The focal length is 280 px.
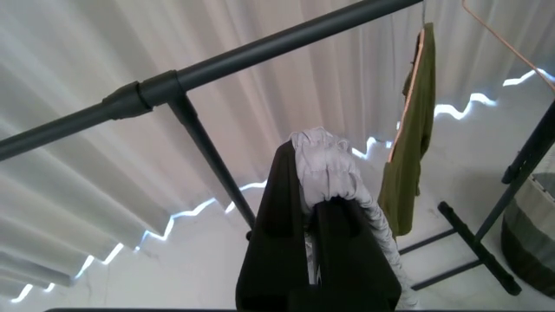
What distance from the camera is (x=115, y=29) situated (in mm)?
830

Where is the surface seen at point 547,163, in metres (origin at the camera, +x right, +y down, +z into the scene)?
(0.901, 0.020, 0.919)

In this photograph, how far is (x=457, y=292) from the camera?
1062 mm

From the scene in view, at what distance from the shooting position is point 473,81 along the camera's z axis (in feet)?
4.845

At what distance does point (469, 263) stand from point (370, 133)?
0.745m

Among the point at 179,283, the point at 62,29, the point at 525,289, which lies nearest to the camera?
the point at 62,29

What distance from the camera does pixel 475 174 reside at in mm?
1336

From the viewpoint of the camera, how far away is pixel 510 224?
0.977m

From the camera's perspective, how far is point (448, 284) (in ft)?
3.557

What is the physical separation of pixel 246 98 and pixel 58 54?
0.633 meters

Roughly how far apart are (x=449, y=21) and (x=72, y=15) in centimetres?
137.9

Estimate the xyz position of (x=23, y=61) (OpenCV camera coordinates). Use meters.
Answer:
(-0.718, -0.275, 0.797)

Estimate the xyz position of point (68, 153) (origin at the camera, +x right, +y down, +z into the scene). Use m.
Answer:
(-0.763, -0.012, 1.033)

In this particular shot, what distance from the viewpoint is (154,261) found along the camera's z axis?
1452mm

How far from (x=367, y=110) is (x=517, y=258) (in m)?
0.833

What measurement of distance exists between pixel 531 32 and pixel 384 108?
764 millimetres

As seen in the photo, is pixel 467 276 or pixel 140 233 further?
pixel 140 233

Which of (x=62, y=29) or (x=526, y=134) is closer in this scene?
(x=62, y=29)

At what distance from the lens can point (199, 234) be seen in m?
1.494

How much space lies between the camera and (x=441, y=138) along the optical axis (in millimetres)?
1516

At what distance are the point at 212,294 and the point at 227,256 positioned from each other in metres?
0.176

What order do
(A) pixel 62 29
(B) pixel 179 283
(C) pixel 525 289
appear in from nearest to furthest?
(A) pixel 62 29
(C) pixel 525 289
(B) pixel 179 283

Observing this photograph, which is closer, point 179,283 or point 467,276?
point 467,276
